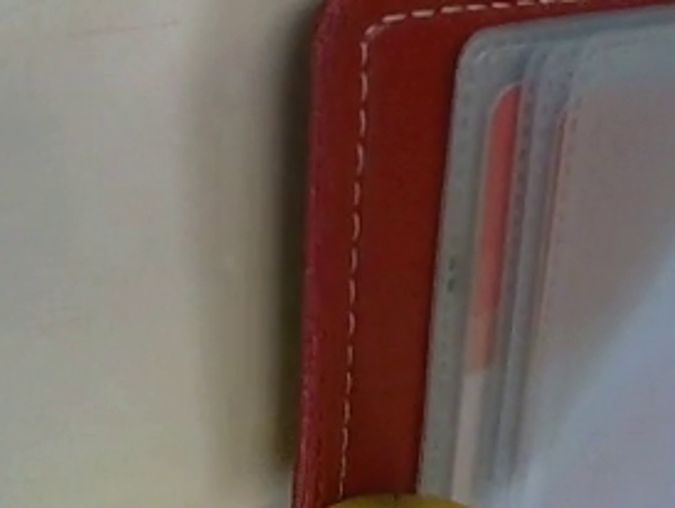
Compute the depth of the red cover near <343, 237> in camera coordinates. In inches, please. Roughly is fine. 3 inches
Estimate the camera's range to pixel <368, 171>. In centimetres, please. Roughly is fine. 8 centimetres
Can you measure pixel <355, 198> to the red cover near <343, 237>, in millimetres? 3 millimetres
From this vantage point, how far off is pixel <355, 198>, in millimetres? 79 millimetres
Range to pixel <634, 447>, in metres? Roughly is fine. 0.12 metres
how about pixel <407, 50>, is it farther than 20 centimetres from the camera No
